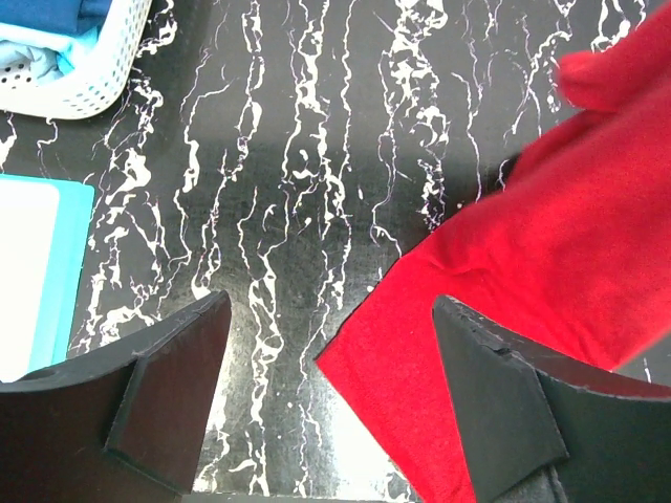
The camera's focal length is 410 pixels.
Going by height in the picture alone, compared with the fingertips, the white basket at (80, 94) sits higher.
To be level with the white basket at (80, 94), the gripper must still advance 9.6 in.
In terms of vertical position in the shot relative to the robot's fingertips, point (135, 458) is further down.
